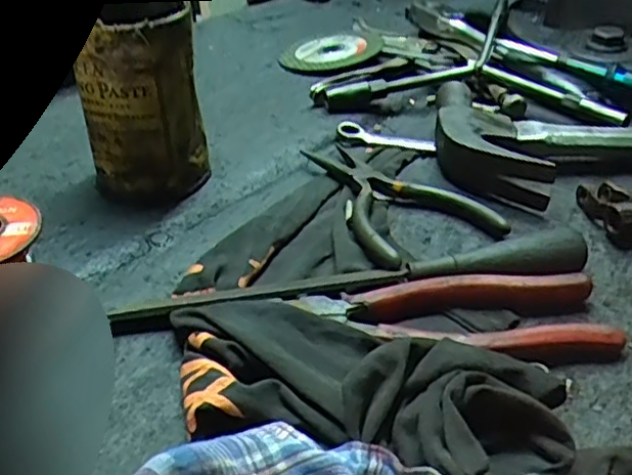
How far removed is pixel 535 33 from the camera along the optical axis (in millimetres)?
603

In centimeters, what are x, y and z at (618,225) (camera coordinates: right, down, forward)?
(17.4, -0.7, 36.8)

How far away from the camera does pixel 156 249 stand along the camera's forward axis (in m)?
0.377

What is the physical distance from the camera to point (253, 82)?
22.74 inches

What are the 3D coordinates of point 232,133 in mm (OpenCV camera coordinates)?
(-64, -80, 493)

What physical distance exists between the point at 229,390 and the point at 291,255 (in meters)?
0.117

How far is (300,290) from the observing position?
12.95 inches

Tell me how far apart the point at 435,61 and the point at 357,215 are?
0.809ft

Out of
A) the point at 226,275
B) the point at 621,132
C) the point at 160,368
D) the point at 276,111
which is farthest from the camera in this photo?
the point at 276,111

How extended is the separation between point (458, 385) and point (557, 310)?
0.357 feet

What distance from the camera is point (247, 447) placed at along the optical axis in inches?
8.79

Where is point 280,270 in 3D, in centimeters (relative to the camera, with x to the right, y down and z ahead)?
(-2.0, 1.9, 35.6)

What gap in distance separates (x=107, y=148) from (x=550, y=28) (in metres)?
0.408

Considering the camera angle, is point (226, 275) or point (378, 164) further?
point (378, 164)

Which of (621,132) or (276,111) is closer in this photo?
(621,132)

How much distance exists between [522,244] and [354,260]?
9.0cm

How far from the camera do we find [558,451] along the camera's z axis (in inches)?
9.69

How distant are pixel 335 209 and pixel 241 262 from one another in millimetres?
80

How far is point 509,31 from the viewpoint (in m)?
0.597

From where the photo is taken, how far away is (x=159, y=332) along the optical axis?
0.321 m

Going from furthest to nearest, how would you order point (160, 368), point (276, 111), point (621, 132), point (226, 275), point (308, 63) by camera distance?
point (308, 63) → point (276, 111) → point (621, 132) → point (226, 275) → point (160, 368)

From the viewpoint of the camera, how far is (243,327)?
0.299 metres
